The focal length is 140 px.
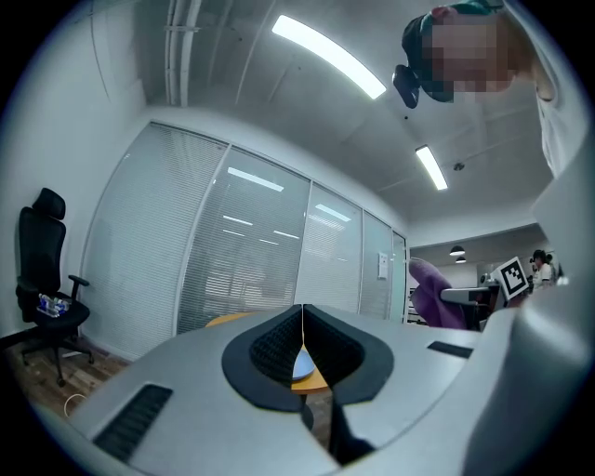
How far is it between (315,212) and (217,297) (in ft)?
4.623

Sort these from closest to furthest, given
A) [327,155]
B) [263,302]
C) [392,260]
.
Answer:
[263,302] < [327,155] < [392,260]

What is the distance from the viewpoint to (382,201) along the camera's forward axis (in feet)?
9.025

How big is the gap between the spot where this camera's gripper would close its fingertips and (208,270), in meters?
1.262

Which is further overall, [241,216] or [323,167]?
[323,167]

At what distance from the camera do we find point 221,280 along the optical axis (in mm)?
1106

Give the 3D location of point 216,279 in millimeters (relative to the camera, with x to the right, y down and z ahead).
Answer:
(-722, 368, 1084)

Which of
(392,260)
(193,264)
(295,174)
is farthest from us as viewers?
(392,260)

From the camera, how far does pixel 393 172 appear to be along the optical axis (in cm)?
266.6

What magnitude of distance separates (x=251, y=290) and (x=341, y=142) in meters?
2.805

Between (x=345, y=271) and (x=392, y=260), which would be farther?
(x=392, y=260)

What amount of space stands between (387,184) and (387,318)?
119.44 inches

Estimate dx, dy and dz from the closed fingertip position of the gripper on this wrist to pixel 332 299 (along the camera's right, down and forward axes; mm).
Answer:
(401, 734, 1533)

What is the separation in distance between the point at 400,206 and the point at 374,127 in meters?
2.265

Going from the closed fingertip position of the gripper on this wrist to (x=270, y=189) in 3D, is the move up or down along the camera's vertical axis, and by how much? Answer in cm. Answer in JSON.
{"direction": "up", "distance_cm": 58.0}

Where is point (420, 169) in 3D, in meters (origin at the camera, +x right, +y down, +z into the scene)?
(2.687, -1.499, 2.361)

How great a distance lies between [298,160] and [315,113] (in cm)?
104.0

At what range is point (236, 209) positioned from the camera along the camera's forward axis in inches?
49.88

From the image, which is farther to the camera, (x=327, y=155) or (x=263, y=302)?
(x=327, y=155)

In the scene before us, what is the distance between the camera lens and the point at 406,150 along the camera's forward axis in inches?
81.83

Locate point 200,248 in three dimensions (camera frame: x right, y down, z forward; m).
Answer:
(-0.853, 0.101, 1.058)

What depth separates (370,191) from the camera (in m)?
2.533

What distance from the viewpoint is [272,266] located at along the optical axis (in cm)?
136.0

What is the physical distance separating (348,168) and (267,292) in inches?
91.98

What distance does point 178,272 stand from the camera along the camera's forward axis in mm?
925

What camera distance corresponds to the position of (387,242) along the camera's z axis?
2.560 meters

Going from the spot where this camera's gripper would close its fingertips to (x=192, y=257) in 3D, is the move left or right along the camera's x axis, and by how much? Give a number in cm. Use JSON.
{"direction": "left", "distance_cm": 91.2}
